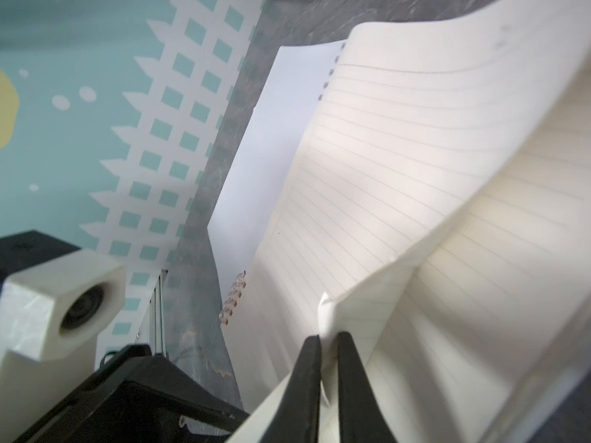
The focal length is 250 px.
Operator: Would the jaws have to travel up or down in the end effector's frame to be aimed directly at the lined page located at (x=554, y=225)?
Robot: Up.
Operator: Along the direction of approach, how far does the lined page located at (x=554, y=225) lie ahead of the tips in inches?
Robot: 0.4 in.
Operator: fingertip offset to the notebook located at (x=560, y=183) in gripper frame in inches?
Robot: Right 3.0 in / up 2.3 in / forward 0.7 in.
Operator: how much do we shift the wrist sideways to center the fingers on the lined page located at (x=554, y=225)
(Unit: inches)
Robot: Right 2.9 in.
